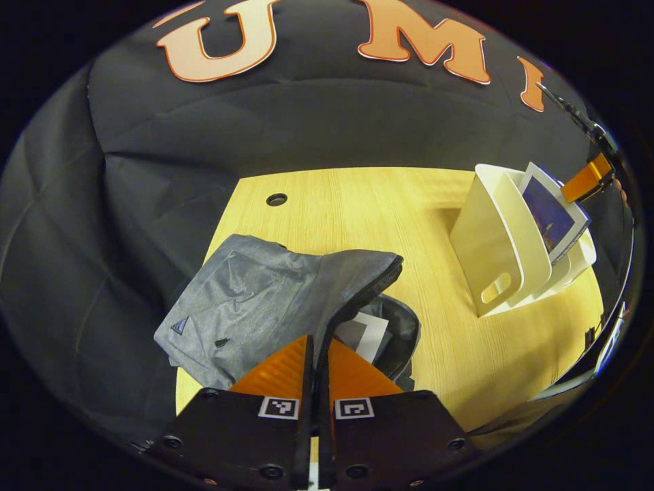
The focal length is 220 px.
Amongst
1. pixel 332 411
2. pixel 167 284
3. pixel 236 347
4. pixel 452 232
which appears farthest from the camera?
pixel 167 284

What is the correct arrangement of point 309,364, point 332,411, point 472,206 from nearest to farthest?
point 332,411
point 309,364
point 472,206

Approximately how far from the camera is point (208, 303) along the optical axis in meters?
0.316

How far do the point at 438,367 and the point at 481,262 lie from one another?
0.231 metres

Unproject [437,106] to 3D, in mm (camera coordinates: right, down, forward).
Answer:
(309, -431, 420)

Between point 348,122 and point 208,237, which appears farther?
point 208,237

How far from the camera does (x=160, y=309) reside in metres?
0.662

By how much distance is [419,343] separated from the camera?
0.322 m

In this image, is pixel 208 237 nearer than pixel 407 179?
No

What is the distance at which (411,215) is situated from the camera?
51.8 cm

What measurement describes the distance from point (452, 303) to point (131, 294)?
0.951m

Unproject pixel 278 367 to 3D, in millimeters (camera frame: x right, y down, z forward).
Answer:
(-24, 73, 96)

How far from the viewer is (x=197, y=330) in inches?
11.23

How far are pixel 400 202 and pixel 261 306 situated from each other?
44.7 cm

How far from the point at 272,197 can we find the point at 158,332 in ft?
1.603

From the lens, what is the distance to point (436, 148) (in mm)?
569

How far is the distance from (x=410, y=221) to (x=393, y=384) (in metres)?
0.481

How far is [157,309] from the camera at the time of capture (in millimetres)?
642

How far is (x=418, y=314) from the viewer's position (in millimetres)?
359

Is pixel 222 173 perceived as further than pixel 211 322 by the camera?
Yes

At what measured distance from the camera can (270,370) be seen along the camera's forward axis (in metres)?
0.092

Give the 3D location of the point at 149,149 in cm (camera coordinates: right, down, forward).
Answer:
(-56.5, -36.1, 46.2)

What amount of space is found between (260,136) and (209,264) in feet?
1.391
